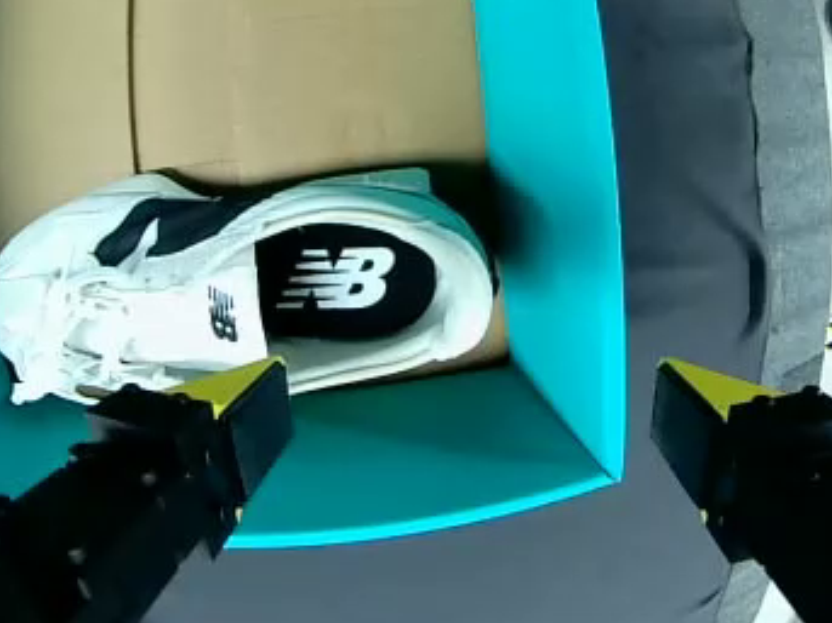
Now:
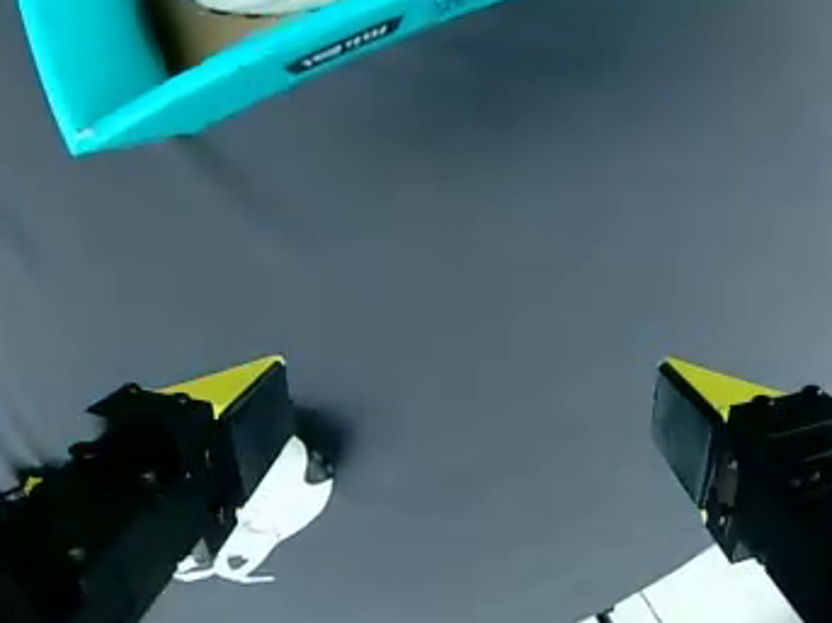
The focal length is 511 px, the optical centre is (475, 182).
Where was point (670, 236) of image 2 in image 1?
[415, 594]
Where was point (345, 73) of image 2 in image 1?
hidden
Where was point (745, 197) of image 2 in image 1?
[512, 579]
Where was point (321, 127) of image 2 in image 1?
hidden
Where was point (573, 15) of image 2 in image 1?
hidden
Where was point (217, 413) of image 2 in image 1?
on the gripper
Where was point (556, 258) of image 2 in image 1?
[297, 584]
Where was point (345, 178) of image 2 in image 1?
hidden
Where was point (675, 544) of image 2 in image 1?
out of view
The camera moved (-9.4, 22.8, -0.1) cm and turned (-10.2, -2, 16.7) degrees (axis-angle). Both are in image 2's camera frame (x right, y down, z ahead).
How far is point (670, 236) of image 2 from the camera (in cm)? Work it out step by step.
In image 1: (415, 594)
Lens distortion: too large to triangulate
Estimated depth ~ 36.1 cm
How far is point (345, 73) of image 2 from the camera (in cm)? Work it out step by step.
In image 1: hidden, so can't triangulate
Estimated depth ~ 29.0 cm
